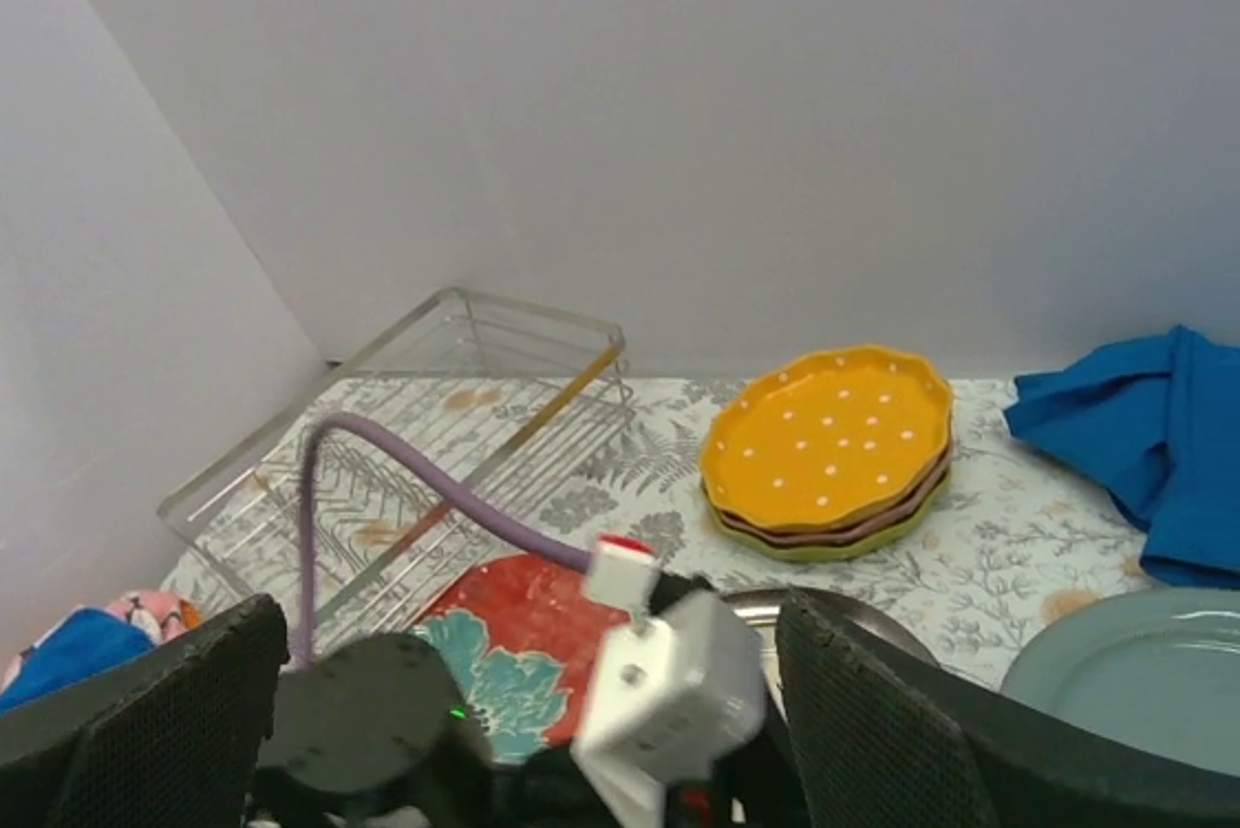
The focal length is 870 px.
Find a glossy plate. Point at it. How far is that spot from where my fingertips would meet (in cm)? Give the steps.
Where the fingertips would meet: pixel (526, 609), depth ≈ 14.9 cm
Glossy plate: pixel (835, 433), depth ≈ 68.2 cm
Forward = object depth − fingertip depth = 68.2 − 14.9 = 53.3 cm
Right of the fingertips ≈ 23.8 cm
Down from the fingertips ≈ -7.0 cm
Straight-line distance = √(forward² + right² + down²) = √(53.3² + 23.8² + (-7.0)²) = 58.8 cm
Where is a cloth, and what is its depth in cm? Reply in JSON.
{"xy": [1139, 416], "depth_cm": 60.0}
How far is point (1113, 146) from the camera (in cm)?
59.2
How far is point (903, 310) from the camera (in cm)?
75.1
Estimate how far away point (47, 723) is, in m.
0.088
